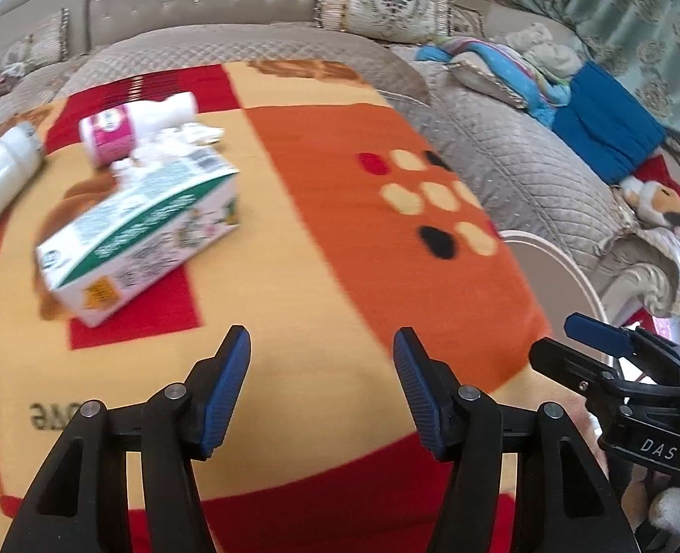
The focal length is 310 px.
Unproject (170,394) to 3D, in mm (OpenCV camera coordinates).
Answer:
(-48, 34, 73)

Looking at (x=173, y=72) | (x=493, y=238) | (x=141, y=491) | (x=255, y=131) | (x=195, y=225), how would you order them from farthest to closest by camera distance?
(x=173, y=72), (x=255, y=131), (x=493, y=238), (x=195, y=225), (x=141, y=491)

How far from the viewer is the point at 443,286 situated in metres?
0.198

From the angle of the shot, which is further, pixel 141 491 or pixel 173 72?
pixel 173 72

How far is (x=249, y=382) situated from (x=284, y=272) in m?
0.069

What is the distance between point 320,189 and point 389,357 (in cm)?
13.5

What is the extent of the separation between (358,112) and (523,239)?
0.899 ft

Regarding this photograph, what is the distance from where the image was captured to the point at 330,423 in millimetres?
138

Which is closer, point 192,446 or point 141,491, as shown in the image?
point 192,446

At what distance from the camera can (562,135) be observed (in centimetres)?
77.5

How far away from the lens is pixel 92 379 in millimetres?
118

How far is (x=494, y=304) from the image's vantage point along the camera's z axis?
0.198 metres

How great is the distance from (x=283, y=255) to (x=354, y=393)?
9.3cm

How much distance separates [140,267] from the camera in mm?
137

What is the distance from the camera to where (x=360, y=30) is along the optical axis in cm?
102.6

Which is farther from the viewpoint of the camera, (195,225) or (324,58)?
(324,58)

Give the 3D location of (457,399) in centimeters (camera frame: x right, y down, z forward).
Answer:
(3.4, 3.5, 7.7)

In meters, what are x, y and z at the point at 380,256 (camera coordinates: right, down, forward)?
(0.027, -0.013, 0.201)

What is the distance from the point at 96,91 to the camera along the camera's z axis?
11.04 inches

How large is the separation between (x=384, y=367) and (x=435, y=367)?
0.068m

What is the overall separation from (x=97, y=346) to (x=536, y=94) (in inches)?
47.85

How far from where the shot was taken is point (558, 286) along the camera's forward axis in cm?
38.0

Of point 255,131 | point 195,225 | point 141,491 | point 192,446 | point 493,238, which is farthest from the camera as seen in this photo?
point 255,131
